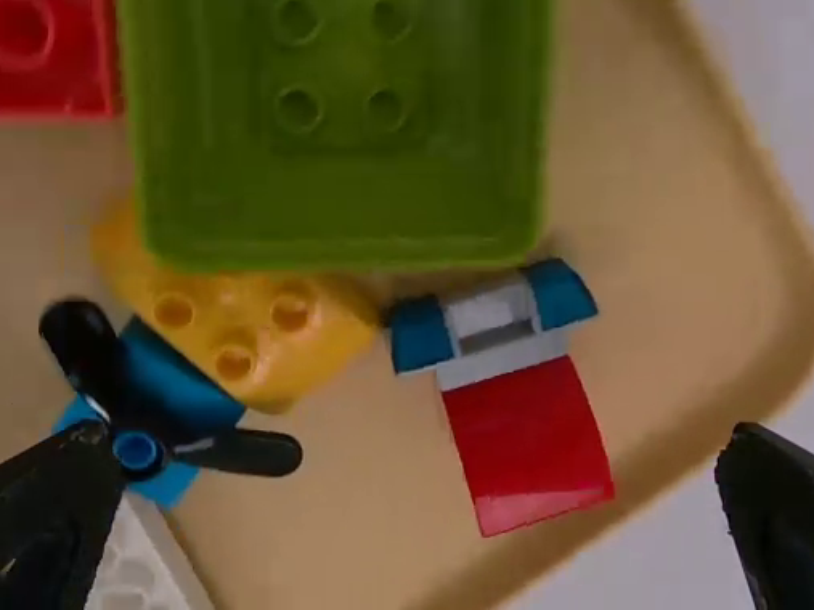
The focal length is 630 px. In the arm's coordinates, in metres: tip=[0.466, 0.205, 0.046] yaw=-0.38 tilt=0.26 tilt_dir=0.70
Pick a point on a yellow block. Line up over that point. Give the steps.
Yellow block: pixel (267, 333)
Where the gripper would land: (385, 327)
Gap right in the image ≈ -0.026 m
Gap up in the image ≈ 0.004 m
Image right, in the arm's axes = (cos(yaw), sin(yaw)) = (cos(-0.38), sin(-0.38)) = (0.929, -0.371)
Image up, in the arm's axes = (-sin(yaw), cos(yaw)) = (0.371, 0.929)
Move = gap right · image right + gap up · image up = -0.026 · (0.929, -0.371) + 0.004 · (0.371, 0.929) = (-0.023, 0.013) m
Target = tip + move = (0.466, 0.205) + (-0.023, 0.013) = (0.443, 0.218) m
Length of the move = √((-0.023)² + 0.013²) = 0.026 m
Lined up before the move (within 0.02 m)? 0.026 ≥ 0.02, so no
